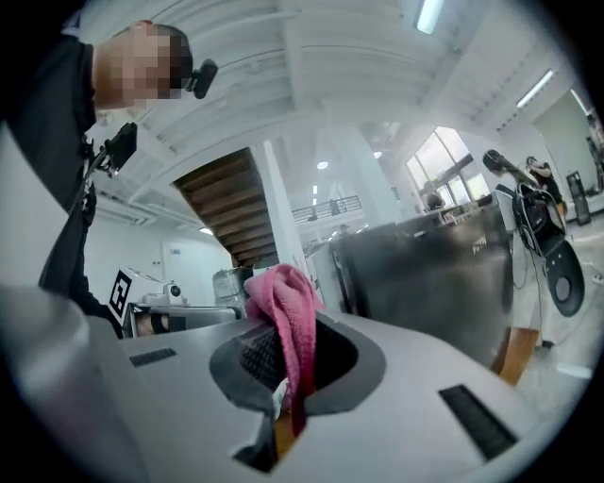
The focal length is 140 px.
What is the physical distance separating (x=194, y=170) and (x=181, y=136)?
58.6cm

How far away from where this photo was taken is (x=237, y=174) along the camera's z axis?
188.1 centimetres

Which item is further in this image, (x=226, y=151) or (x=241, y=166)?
(x=241, y=166)

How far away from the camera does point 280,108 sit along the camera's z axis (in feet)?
4.11

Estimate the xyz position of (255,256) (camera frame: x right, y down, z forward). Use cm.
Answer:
(-95.5, 39.2, 306.1)

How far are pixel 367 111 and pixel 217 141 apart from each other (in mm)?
1763

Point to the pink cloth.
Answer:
[288,316]

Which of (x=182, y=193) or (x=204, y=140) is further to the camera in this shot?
(x=182, y=193)

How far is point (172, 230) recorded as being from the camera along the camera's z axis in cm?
274.7

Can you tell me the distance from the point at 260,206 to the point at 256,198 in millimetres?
149

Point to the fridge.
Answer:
(425, 274)

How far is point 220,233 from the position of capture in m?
2.51

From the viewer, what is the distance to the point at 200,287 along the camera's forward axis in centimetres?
323.4

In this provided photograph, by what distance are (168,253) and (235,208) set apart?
200.3 centimetres

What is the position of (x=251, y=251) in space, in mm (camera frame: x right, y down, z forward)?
(-1026, 285, 3019)

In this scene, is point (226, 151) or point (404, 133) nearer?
point (226, 151)

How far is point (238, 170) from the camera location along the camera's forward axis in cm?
186.9

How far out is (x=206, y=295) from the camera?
332.8 cm

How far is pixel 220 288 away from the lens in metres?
2.01
